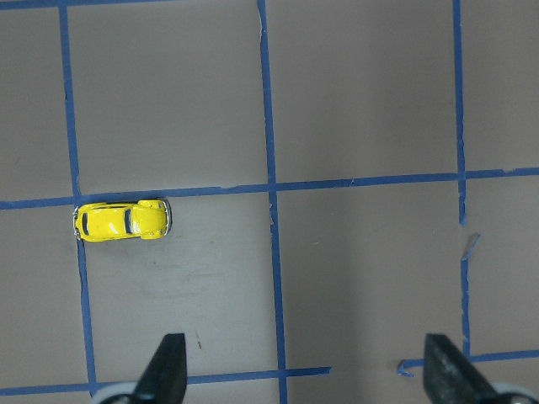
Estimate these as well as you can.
Operator: Figure out the length of the yellow beetle car at column 145, row 219.
[a] 7.7 centimetres
[b] 11.3 centimetres
Robot: b
Operator: how wide the yellow beetle car at column 145, row 219 is?
[a] 17.2 centimetres
[b] 8.5 centimetres
[c] 4.2 centimetres
[d] 2.1 centimetres
Robot: c
